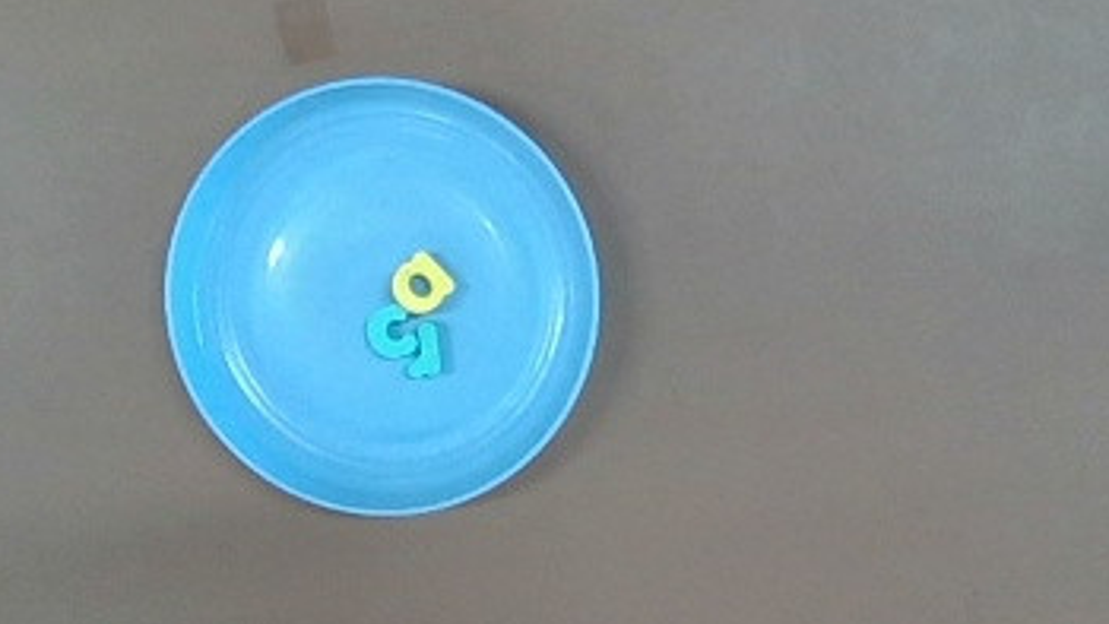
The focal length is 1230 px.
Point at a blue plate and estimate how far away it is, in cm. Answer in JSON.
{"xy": [350, 178], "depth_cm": 56.3}
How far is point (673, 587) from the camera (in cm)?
59.0
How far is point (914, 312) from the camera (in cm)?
56.7
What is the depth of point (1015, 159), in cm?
55.6
